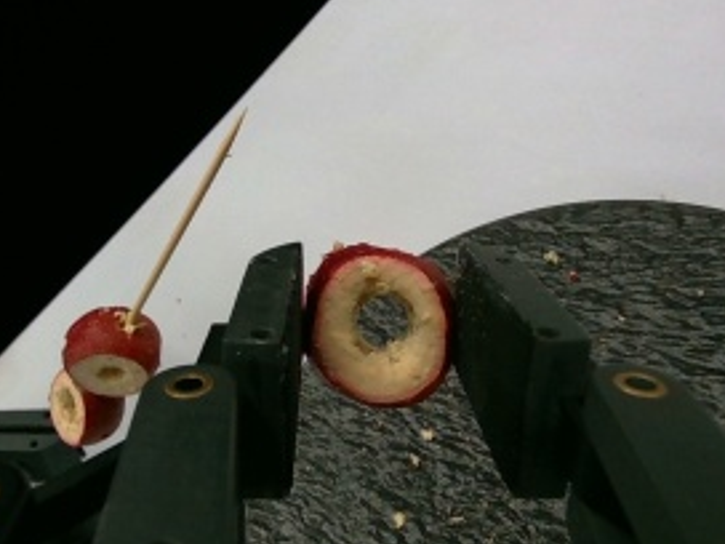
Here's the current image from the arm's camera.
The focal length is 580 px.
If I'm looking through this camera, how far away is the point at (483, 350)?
88 mm
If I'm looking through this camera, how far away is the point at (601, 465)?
65 mm
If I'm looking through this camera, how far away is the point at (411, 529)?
189 mm
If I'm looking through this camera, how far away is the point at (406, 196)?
306 mm
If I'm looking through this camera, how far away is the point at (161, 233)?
437 mm
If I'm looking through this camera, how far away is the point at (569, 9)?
329 mm
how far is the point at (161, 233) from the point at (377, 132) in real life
190 mm
